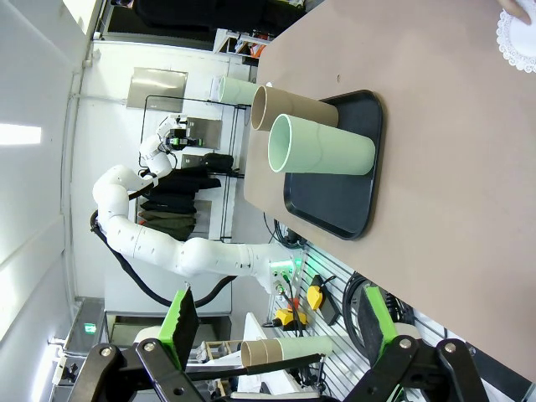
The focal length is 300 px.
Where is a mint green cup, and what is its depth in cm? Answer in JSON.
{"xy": [304, 146], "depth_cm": 41.1}
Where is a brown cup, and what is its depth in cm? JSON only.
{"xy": [272, 102], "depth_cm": 50.9}
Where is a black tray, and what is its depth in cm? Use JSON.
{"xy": [333, 203], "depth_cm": 58.5}
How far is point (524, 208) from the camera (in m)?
0.237
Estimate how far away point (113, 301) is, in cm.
384.2
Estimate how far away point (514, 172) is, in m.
0.249
